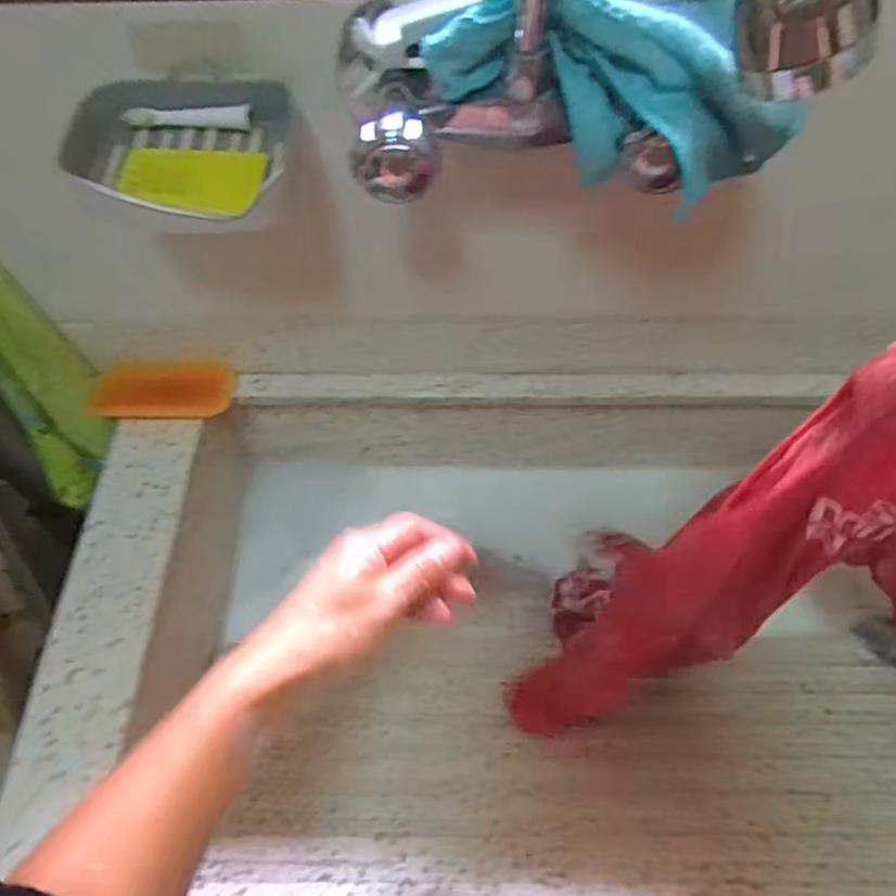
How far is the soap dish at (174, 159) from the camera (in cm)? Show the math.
Endpoints: (60, 148), (284, 151)
True size ≈ 13.5 cm
Apparent size = √((284 − 60)² + (151 − 148)²) = 224 px
Focal length ≈ 720 px
Depth = focal length × true size ÷ apparent size = 720 × 13.5 ÷ 224 = 43.4 cm
